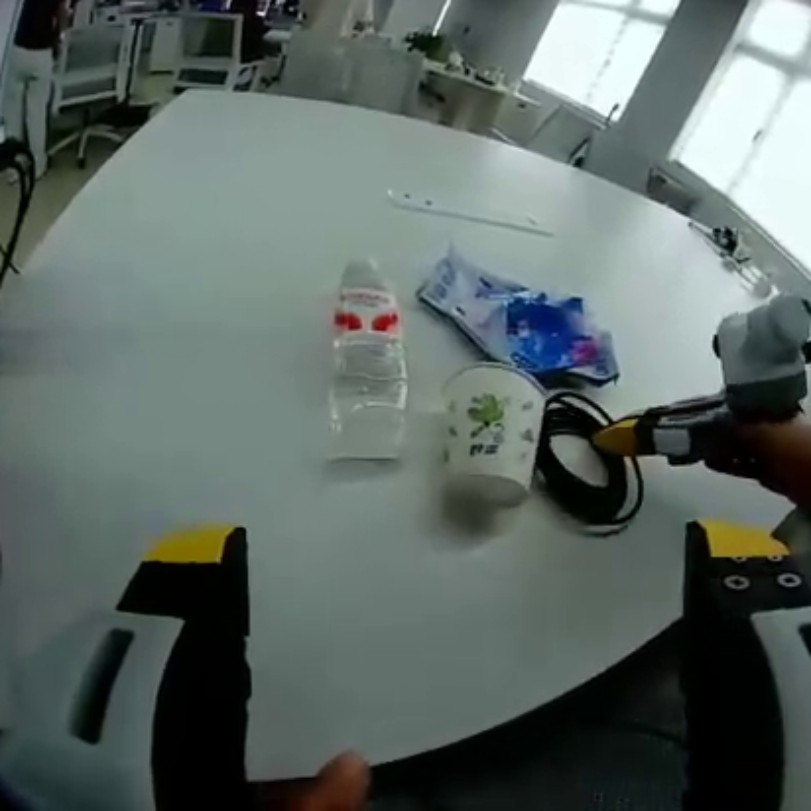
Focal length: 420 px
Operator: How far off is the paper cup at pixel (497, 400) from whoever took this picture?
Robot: 26.0 centimeters
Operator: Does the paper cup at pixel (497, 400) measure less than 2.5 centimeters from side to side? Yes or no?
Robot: no
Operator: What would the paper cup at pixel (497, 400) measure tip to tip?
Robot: 9.1 centimeters
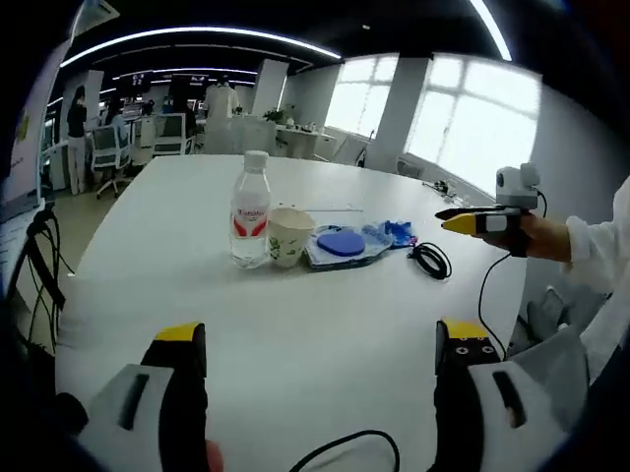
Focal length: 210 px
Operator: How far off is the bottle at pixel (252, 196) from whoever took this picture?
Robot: 24.9 centimeters
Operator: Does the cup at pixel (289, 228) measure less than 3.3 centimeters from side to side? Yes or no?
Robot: no
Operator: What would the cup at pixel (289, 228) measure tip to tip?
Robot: 9.2 centimeters
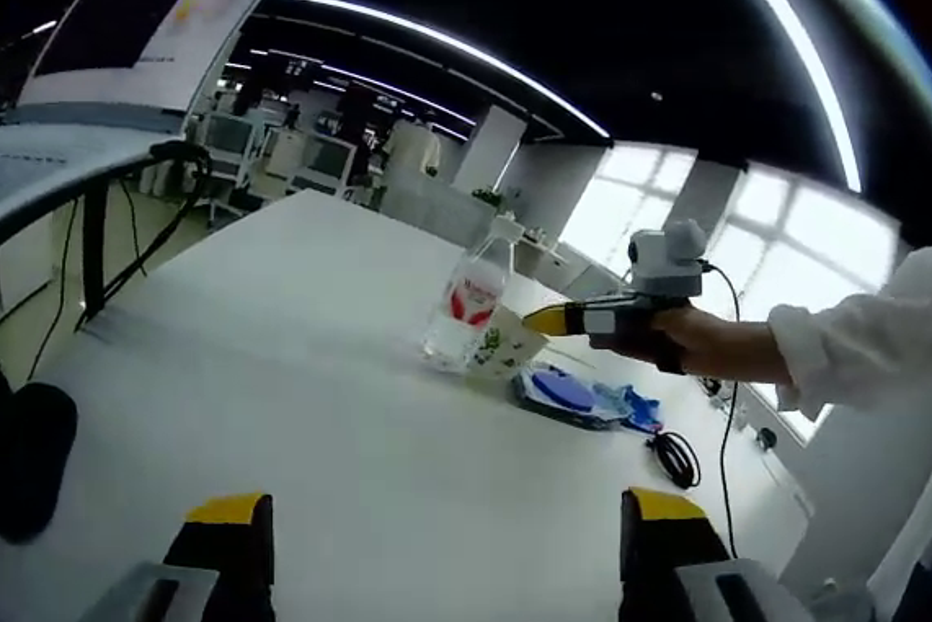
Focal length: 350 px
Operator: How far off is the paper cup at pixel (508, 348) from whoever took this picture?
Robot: 36.5 centimeters
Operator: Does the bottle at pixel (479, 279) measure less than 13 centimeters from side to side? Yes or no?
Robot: yes
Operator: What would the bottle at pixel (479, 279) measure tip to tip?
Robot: 17.3 centimeters
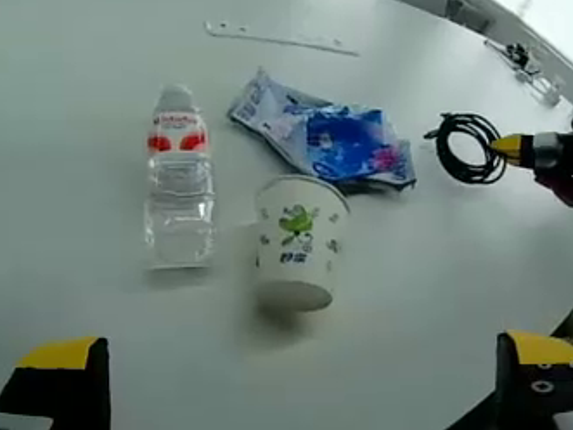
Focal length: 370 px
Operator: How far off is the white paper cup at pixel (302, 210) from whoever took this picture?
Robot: 24.8 centimeters
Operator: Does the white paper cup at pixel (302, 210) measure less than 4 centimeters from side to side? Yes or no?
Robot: no
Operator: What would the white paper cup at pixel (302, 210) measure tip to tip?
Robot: 9.4 centimeters
